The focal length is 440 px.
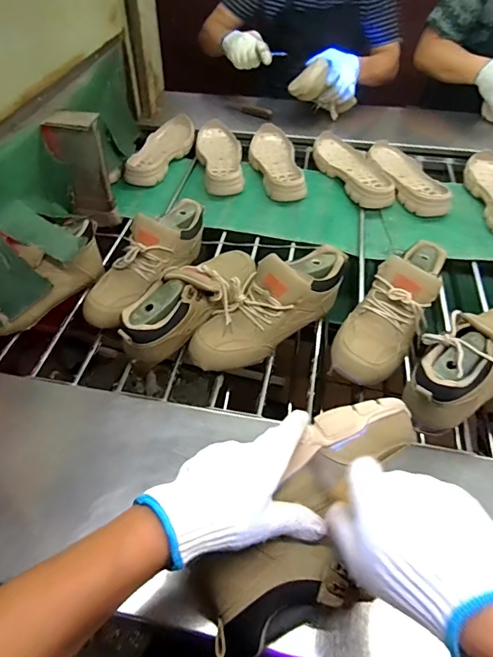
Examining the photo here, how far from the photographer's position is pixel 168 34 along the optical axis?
1243 mm

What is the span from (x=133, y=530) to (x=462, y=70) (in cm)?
137.4

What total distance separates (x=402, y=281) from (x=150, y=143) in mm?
743

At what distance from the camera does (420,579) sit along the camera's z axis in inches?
11.93

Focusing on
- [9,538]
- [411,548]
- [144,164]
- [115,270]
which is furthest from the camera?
[144,164]

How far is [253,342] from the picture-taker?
2.182 ft

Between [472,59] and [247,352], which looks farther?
[472,59]

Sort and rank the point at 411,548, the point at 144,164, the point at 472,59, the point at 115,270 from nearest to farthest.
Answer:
the point at 411,548 < the point at 115,270 < the point at 144,164 < the point at 472,59

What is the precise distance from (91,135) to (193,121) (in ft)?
1.480

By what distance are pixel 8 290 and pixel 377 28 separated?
1.299 meters

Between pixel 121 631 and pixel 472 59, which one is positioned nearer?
pixel 121 631

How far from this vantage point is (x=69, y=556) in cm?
35.7

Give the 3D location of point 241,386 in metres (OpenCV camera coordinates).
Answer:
(-0.013, 0.128, 1.019)

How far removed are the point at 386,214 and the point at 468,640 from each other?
818 mm

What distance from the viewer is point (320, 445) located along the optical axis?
467mm

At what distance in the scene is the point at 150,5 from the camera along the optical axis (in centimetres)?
112.0

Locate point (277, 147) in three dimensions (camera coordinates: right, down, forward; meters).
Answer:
(0.077, -0.454, 1.077)

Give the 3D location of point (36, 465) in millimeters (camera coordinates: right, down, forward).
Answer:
(-267, 171, 572)

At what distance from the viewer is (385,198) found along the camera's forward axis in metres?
0.947

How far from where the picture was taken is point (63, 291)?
734 millimetres

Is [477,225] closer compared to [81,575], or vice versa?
[81,575]

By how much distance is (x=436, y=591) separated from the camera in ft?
0.967

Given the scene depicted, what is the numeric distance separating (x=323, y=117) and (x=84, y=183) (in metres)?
0.751
